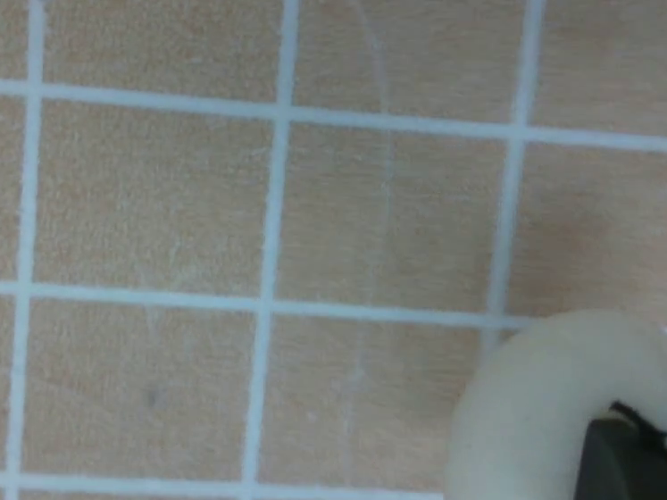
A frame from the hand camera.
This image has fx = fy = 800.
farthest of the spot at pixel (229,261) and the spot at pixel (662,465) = the spot at pixel (229,261)
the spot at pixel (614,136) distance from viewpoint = 6.6 inches
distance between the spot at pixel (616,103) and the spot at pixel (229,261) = 3.4 inches
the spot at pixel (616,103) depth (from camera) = 6.5 inches
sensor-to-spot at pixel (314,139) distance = 6.4 inches
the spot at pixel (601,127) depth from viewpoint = 6.5 inches
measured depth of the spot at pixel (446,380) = 6.6 inches
